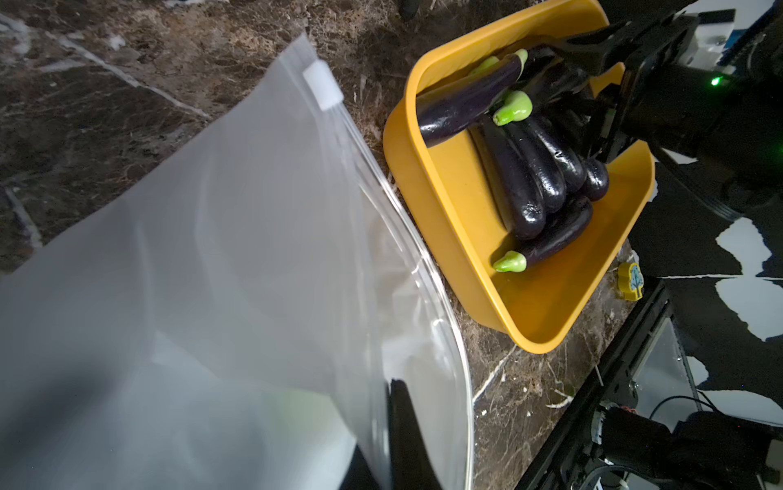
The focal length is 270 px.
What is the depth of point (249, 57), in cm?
21.1
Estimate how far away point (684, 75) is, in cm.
20.6
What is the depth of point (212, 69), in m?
0.20
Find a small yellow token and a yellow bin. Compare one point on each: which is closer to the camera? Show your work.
Small yellow token: at (629, 272), depth: about 42.8 cm
Yellow bin: at (531, 303), depth: about 28.2 cm
Depths: 28.2 < 42.8
Closer: yellow bin
